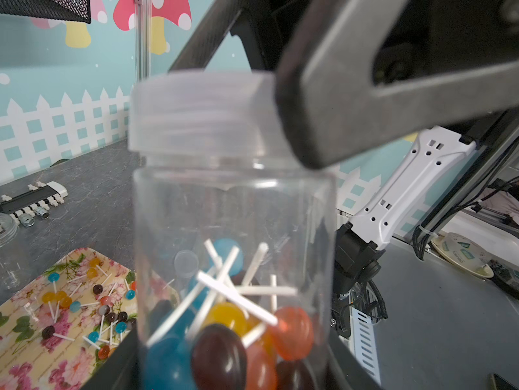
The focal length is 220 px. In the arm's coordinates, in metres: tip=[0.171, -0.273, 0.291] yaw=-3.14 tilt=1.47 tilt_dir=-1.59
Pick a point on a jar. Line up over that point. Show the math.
Jar: at (234, 219)
Spot straight below the gripper: below the picture
Error right in the picture ≈ -0.011 m
Error up in the picture ≈ -0.009 m (measured parallel to the ground, though from here the point appears above the landing spot)
Picture right, in the arm's axes = (cos(yaw), sin(yaw)) = (cos(-3.14), sin(-3.14)) = (-1.000, -0.002)
Picture up, in the arm's axes = (-sin(yaw), cos(yaw)) = (0.002, -1.000)
Move = error right × picture right + error up × picture up = -0.011 × (-1.000, -0.002) + (-0.009) × (0.002, -1.000) = (0.011, 0.009) m
New position = tip + move = (0.171, -0.273) + (0.011, 0.009) = (0.182, -0.264) m
Distance to move = √(0.011² + 0.009²) = 0.014 m
Lined up to begin with (within 0.02 m)? 0.014 < 0.02, so yes
